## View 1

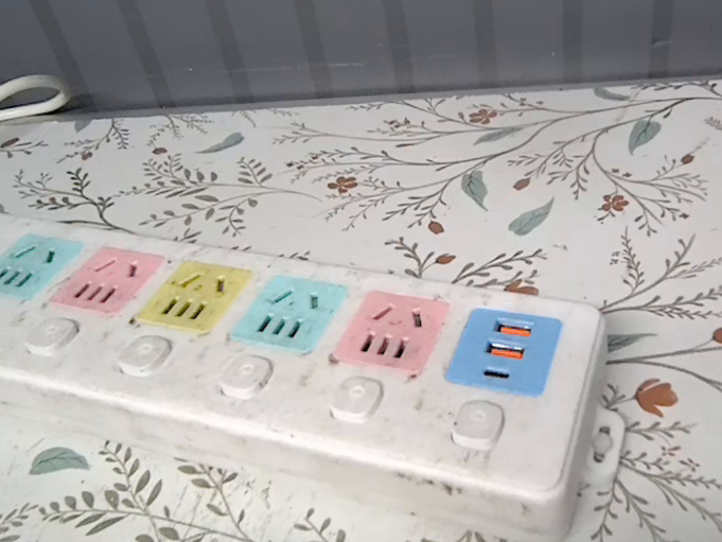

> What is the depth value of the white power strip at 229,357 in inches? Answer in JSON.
{"value_in": 10.7}
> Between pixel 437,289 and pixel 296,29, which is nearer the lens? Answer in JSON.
{"value": "pixel 437,289"}
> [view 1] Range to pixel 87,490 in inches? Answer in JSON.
{"value_in": 11.0}
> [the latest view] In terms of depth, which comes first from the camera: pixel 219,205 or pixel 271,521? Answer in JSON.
{"value": "pixel 271,521"}
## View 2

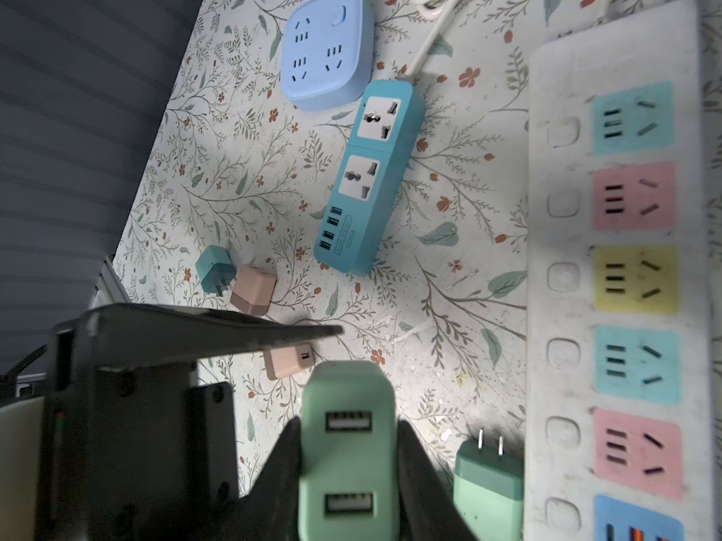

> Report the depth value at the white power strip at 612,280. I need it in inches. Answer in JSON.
{"value_in": 6.8}
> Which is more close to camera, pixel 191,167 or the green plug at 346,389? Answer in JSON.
{"value": "green plug at 346,389"}
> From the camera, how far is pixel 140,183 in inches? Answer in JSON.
{"value_in": 21.7}
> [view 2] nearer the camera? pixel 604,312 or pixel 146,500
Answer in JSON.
{"value": "pixel 146,500"}
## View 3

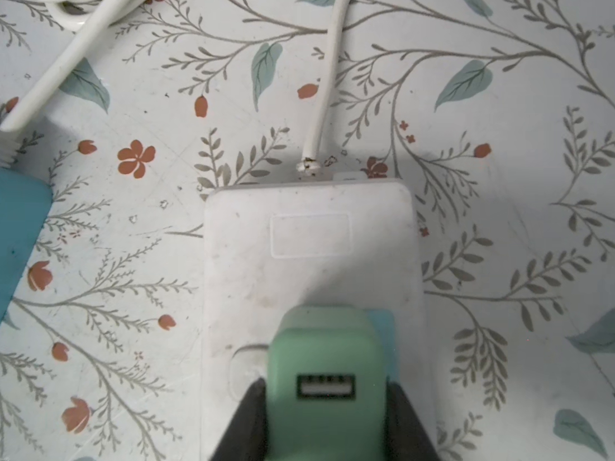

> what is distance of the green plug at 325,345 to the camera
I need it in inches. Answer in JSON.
{"value_in": 3.3}
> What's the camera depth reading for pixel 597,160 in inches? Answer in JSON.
{"value_in": 6.4}
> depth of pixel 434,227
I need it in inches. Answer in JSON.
{"value_in": 6.4}
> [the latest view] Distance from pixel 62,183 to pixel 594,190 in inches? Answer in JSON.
{"value_in": 9.4}
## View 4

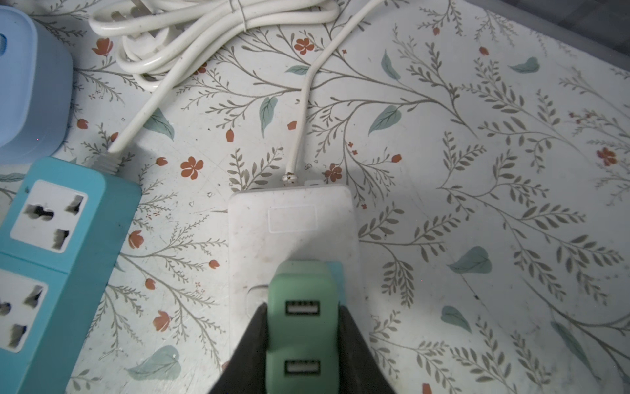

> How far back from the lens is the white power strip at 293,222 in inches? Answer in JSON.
{"value_in": 5.1}
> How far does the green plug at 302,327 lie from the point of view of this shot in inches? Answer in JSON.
{"value_in": 3.1}
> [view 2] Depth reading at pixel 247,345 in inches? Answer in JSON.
{"value_in": 4.0}
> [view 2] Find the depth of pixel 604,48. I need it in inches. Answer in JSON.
{"value_in": 7.2}
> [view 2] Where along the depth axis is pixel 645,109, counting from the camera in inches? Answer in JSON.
{"value_in": 6.7}
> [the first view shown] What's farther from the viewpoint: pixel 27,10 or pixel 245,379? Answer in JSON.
{"value": "pixel 27,10"}
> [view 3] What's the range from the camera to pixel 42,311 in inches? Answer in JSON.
{"value_in": 6.6}
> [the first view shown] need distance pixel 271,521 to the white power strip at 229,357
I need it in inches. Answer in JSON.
{"value_in": 2.2}
